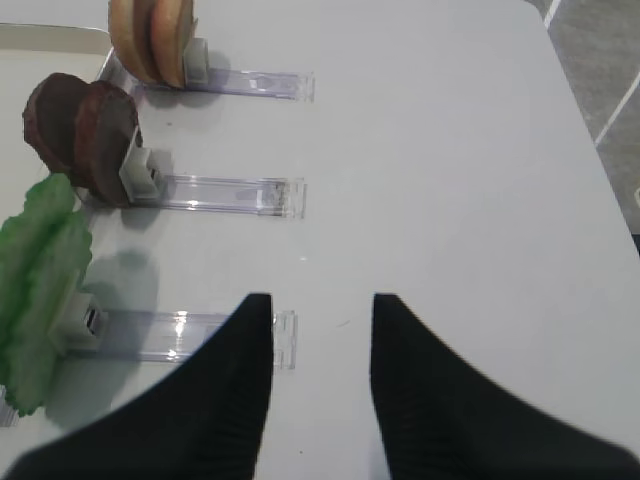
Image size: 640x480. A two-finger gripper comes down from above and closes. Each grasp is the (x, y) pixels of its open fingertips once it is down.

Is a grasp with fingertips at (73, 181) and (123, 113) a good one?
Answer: No

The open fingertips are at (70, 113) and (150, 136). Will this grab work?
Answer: Yes

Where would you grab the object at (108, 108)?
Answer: [[71, 121], [143, 144]]

